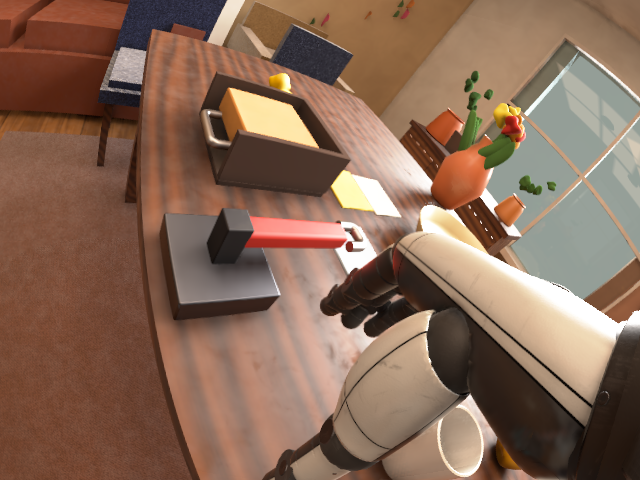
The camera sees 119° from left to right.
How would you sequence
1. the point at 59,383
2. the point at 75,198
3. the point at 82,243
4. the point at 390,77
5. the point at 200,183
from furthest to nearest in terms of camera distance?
the point at 390,77 > the point at 75,198 > the point at 82,243 > the point at 59,383 > the point at 200,183

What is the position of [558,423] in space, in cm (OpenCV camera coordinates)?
(5.8, 4.4, 4.9)

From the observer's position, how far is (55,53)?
0.926 metres

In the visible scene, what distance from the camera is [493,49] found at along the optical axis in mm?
2575

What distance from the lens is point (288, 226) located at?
13.75 inches

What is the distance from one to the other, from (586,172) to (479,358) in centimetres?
301.5

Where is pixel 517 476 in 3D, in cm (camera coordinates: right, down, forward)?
(38.1, 45.6, 38.2)

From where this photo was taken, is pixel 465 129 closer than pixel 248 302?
No

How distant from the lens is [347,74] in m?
3.124

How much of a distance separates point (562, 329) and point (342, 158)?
0.500 metres

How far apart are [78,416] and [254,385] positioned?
79.6 centimetres

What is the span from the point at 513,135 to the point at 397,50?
2.946 meters

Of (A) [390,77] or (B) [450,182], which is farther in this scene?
(A) [390,77]

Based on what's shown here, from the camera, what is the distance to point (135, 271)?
3.345 ft

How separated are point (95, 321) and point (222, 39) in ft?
5.316

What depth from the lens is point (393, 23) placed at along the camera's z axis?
271.0cm

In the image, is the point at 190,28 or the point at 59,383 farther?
the point at 190,28

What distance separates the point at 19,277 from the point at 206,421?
104.6cm

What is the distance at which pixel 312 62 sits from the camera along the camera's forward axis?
170.6cm

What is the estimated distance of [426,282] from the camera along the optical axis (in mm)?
121

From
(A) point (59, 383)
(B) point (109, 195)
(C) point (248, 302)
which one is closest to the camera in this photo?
(C) point (248, 302)

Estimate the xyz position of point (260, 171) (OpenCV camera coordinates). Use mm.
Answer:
(-95, -110, 479)

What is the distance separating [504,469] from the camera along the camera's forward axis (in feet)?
1.250
